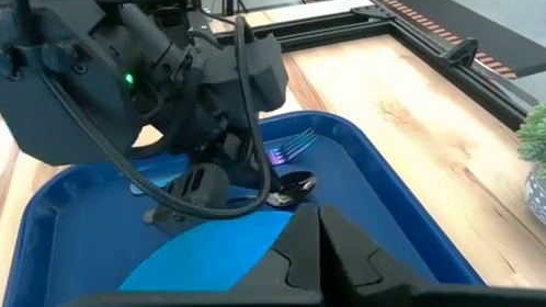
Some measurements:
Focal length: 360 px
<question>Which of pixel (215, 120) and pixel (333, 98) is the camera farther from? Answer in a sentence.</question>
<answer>Pixel (333, 98) sits farther back.</answer>
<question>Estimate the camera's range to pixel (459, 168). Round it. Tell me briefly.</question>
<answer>15 inches or so.</answer>
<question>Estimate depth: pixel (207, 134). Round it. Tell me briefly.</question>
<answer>Around 10 inches.</answer>
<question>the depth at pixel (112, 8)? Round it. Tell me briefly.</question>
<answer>About 7 inches.</answer>
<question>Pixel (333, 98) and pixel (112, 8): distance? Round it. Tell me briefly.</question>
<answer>Roughly 14 inches.</answer>
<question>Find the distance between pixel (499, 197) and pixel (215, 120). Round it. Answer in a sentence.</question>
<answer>It's about 12 inches.</answer>
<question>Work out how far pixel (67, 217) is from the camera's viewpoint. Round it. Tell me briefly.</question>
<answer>Around 14 inches.</answer>
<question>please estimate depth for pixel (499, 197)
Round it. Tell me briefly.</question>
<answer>14 inches or so.</answer>
